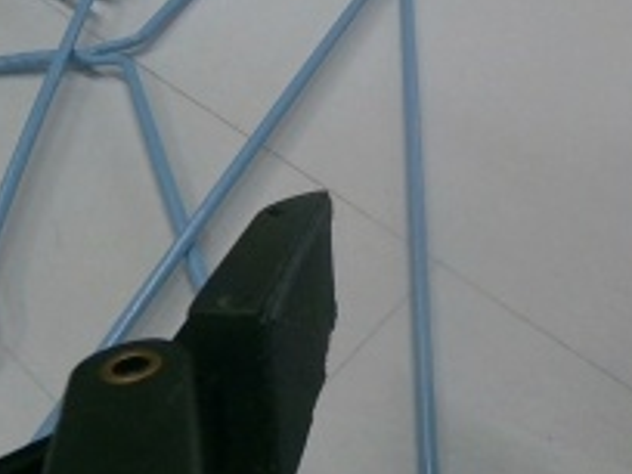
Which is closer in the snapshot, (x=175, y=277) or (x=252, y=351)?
(x=252, y=351)

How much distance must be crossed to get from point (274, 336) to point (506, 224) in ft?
0.438

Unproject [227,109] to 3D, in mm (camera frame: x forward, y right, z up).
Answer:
(238, -29, 44)

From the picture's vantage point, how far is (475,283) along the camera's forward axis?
18.1 cm

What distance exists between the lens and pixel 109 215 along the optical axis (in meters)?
0.220

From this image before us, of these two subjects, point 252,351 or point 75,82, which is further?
point 75,82

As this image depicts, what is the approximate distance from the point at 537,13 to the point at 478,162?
0.076 m

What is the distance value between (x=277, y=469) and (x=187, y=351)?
16 mm

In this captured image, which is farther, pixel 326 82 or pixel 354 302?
pixel 326 82

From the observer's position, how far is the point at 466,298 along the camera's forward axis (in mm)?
180

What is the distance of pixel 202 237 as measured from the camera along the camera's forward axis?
0.209m

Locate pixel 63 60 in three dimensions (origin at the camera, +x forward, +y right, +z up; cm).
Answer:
(25.9, -8.9, 6.4)

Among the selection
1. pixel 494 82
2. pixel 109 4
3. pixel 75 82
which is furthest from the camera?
pixel 109 4

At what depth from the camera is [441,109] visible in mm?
220

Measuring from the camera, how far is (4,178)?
0.766 ft

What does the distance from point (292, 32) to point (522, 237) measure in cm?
12.3

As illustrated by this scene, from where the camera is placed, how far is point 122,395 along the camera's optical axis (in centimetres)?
6.6

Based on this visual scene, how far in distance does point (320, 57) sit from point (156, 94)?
59 millimetres

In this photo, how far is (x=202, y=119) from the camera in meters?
0.237

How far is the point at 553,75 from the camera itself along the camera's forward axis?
0.720ft

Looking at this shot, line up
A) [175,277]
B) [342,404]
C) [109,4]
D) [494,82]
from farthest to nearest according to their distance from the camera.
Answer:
[109,4] → [494,82] → [175,277] → [342,404]

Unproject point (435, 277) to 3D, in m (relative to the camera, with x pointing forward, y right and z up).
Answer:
(0.185, 0.033, -0.011)

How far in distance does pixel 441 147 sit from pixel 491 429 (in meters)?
0.091
